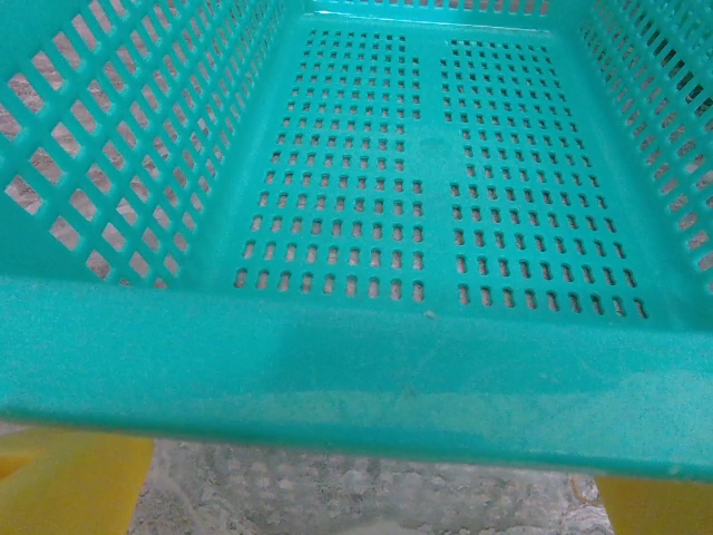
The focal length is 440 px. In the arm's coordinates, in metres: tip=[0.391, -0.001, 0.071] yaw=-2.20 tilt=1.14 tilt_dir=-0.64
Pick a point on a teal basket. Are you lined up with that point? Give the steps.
Teal basket: at (387, 227)
Going straight down, the gripper lands at: (368, 432)
Gap right in the image ≈ 0.010 m
Gap up in the image ≈ 0.109 m
Image right, in the arm's axes = (cos(yaw), sin(yaw)) = (cos(-2.20), sin(-2.20)) = (-0.589, -0.808)
Image up, in the arm's axes = (-sin(yaw), cos(yaw)) = (0.808, -0.589)
Move = gap right · image right + gap up · image up = 0.010 · (-0.589, -0.808) + 0.109 · (0.808, -0.589) = (0.082, -0.072) m
New position = tip + move = (0.391, -0.001) + (0.082, -0.072) = (0.473, -0.073) m
Length of the move = √(0.082² + (-0.072)²) = 0.109 m
Lined up (within 0.02 m)? 0.109 ≥ 0.02, so no
